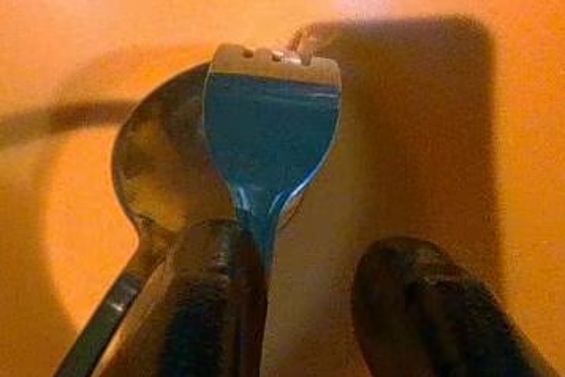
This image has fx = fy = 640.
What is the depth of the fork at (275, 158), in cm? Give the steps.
Actual size ≈ 2.3 cm
Edges: (205, 148), (321, 165)
Apparent size = √((321 − 205)² + (165 − 148)²) = 117 px
Depth = focal length × actual size / apparent size = 640 × 2.3 / 117 = 12.6 cm
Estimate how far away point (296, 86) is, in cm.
13.2
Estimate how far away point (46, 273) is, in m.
0.138
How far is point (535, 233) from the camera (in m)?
0.115
